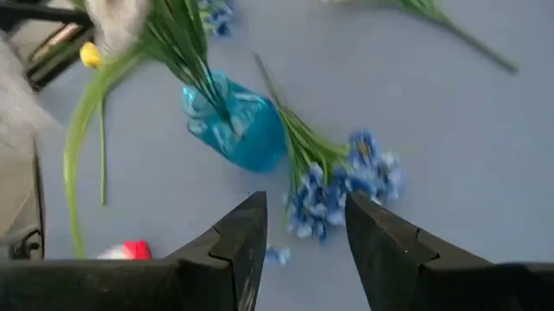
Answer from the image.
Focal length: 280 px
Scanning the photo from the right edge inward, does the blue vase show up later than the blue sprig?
yes
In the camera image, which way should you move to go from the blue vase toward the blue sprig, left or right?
right
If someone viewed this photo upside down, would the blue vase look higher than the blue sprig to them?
no
